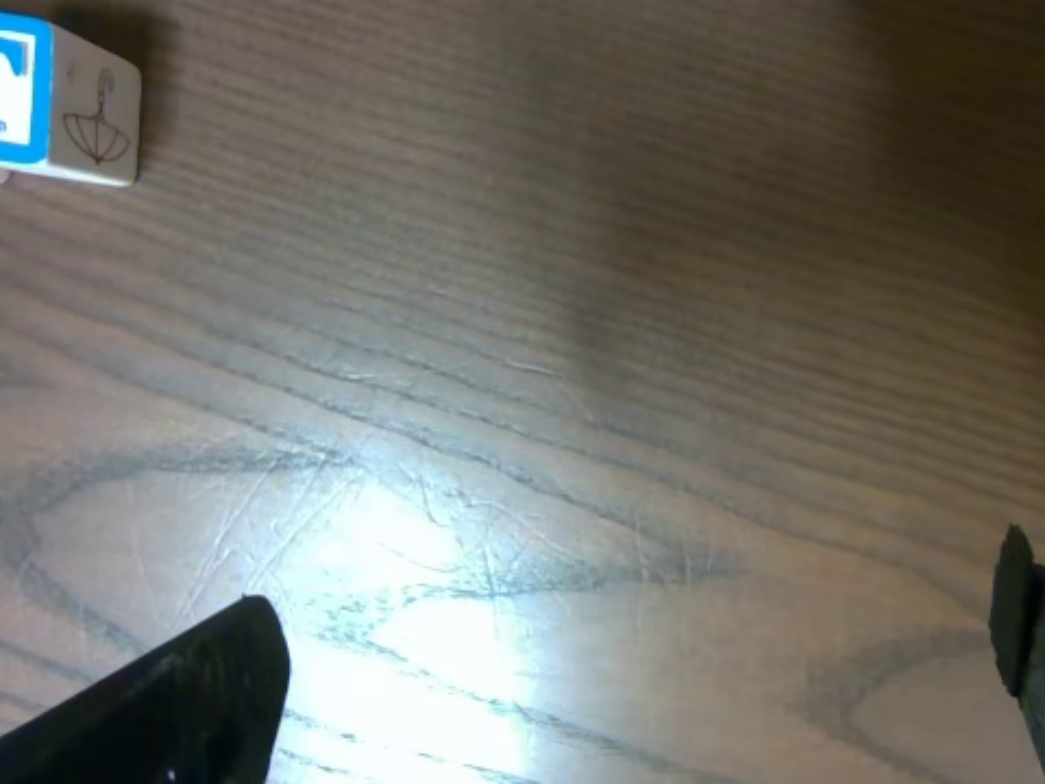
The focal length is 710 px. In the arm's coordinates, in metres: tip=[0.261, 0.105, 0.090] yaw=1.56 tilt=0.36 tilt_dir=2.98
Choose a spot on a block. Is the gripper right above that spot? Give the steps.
Block: at (38, 96)
Going straight down, the gripper lands at: (604, 487)
Error right in the picture ≈ -0.120 m
Error up in the picture ≈ 0.091 m
Picture right, in the arm's axes = (cos(yaw), sin(yaw)) = (cos(1.56), sin(1.56)) = (0.011, 1.000)
Picture up, in the arm's axes = (-sin(yaw), cos(yaw)) = (-1.000, 0.011)
Move = error right * picture right + error up * picture up = -0.120 * (0.011, 1.000) + 0.091 * (-1.000, 0.011) = (-0.092, -0.119) m
New position = tip + move = (0.261, 0.105) + (-0.092, -0.119) = (0.169, -0.014) m
Length of the move = sqrt((-0.092)^2 + (-0.119)^2) = 0.150 m
Lined up (within 0.02 m)? 0.150 >= 0.02, so no
